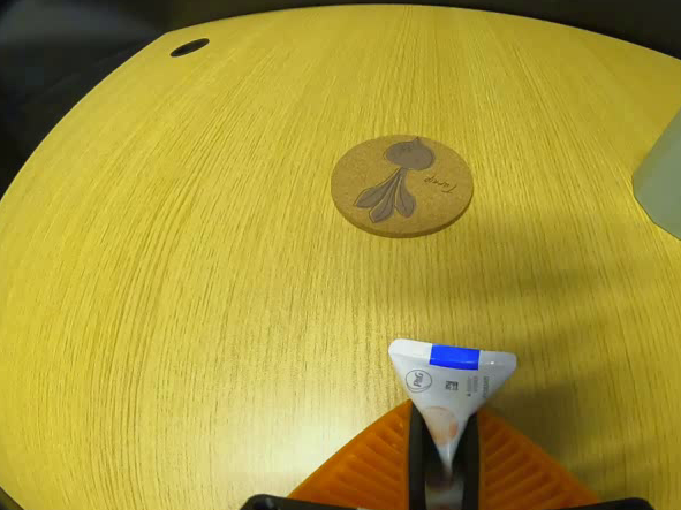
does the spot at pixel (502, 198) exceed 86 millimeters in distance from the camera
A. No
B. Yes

B

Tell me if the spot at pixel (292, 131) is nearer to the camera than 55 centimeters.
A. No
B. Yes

B

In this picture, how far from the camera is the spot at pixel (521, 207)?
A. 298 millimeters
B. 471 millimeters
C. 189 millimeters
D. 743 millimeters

C

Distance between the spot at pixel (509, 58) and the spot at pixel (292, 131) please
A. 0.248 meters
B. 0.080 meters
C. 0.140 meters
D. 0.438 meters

A

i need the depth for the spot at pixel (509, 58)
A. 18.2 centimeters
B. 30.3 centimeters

B

